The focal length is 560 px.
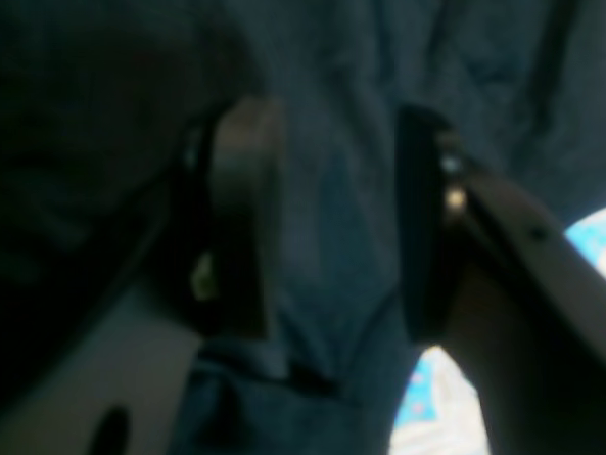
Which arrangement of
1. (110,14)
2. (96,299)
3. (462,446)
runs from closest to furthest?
(96,299)
(110,14)
(462,446)

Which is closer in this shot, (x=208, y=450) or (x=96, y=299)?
(x=96, y=299)

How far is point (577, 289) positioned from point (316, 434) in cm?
15.2

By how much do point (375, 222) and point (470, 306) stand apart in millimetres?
102

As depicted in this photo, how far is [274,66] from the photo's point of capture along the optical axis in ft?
0.55

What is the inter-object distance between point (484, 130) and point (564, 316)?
0.451 feet

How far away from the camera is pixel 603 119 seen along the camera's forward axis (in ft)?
0.65

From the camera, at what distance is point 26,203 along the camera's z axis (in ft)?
0.53

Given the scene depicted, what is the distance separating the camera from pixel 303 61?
16.8 cm

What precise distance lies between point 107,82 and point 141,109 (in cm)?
1.2

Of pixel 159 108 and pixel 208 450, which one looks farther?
pixel 208 450

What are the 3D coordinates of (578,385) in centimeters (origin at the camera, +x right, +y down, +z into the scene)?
(3.0, 1.7, 6.1)

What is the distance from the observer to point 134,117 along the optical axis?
16.2 centimetres

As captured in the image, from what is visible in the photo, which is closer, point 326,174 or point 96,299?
point 96,299

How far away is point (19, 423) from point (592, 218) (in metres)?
0.21

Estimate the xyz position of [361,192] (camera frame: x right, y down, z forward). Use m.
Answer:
(0.019, -0.012, 0.184)

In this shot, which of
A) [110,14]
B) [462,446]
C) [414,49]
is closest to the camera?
[110,14]

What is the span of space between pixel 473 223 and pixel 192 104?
106mm

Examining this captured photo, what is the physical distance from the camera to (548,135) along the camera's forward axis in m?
0.19

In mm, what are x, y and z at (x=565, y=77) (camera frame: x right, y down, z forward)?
(93, -53, 189)

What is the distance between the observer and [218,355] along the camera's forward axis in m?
0.19

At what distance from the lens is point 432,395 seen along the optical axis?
0.21 meters

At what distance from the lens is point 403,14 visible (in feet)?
0.56
